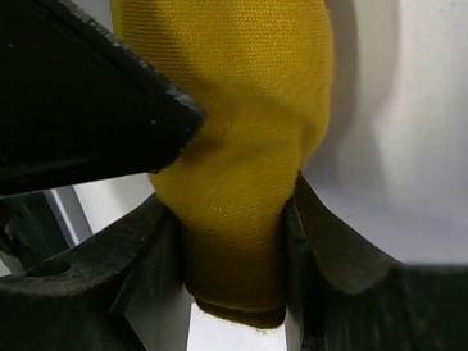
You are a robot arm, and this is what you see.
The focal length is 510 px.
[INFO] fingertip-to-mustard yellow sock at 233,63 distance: 6.1 cm
